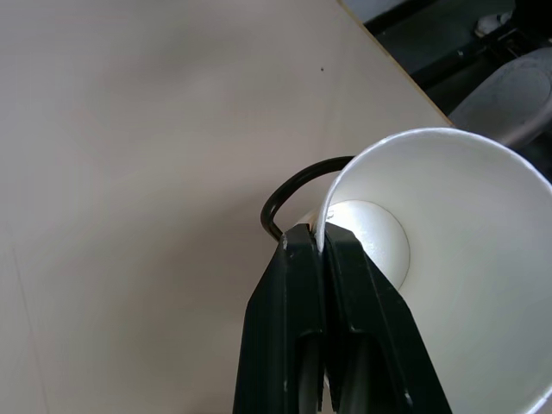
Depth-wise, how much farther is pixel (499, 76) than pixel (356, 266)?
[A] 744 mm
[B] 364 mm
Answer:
B
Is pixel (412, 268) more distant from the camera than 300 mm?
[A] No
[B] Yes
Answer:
A
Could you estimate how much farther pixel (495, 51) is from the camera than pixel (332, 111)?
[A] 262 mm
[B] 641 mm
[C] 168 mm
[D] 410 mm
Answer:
B
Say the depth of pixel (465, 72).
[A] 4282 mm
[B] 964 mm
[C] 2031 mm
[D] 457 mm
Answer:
B
